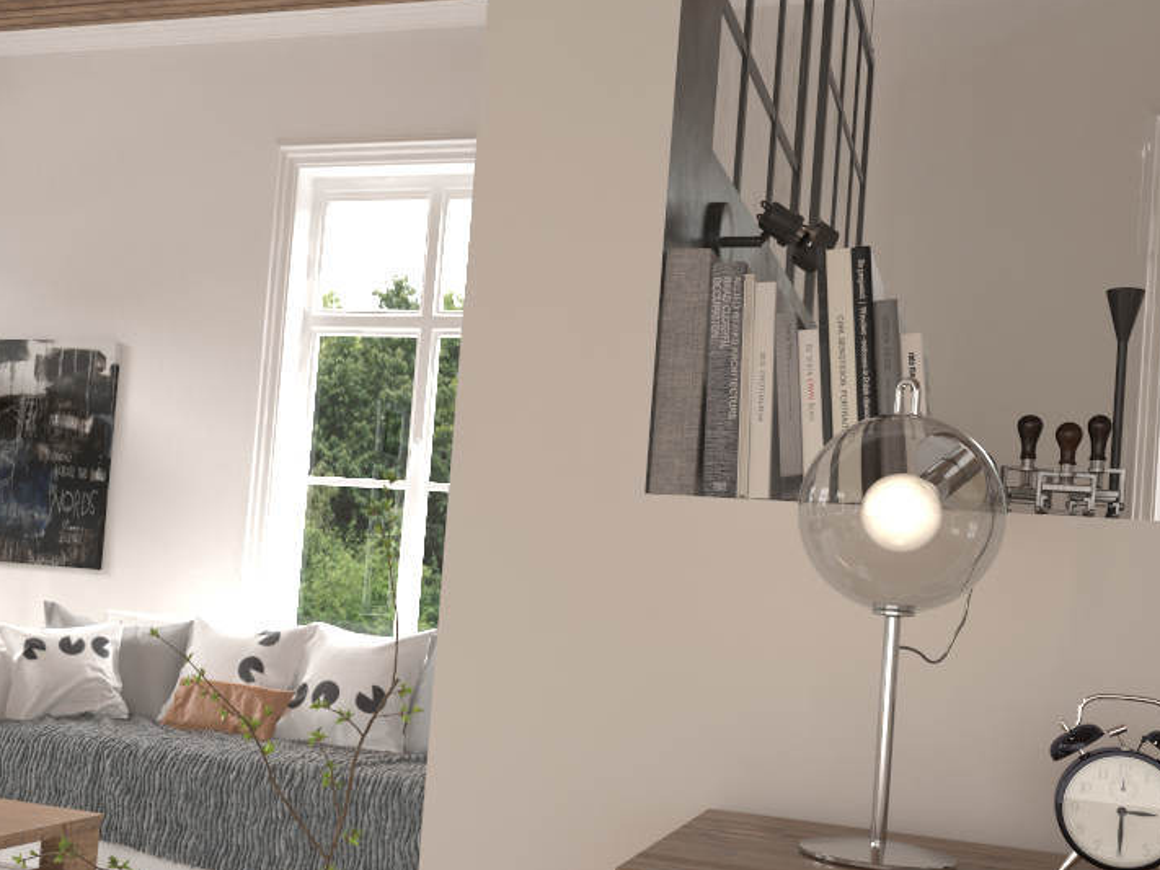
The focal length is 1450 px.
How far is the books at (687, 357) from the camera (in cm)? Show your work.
Edge pixels: (690, 247), (674, 494)
True size ≈ 28.7 cm
Size in the image = √((690 − 674)² + (494 − 247)²) = 248 px
Depth = focal length × true size / size in the image = 1450 × 28.7 / 248 = 167.8 cm
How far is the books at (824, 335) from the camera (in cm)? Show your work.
Edge pixels: (821, 264), (827, 440)
True size ≈ 19.8 cm
Size in the image = √((827 − 821)² + (440 − 264)²) = 176 px
Depth = focal length × true size / size in the image = 1450 × 19.8 / 176 = 163.1 cm
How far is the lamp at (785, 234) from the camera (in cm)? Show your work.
Edge pixels: (704, 219), (835, 245)
True size ≈ 17.0 cm
Size in the image = √((835 − 704)² + (245 − 219)²) = 134 px
Depth = focal length × true size / size in the image = 1450 × 17.0 / 134 = 184.0 cm
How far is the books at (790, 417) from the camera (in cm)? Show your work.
Edge pixels: (784, 311), (793, 499)
True size ≈ 20.9 cm
Size in the image = √((793 − 784)² + (499 − 311)²) = 188 px
Depth = focal length × true size / size in the image = 1450 × 20.9 / 188 = 161.2 cm
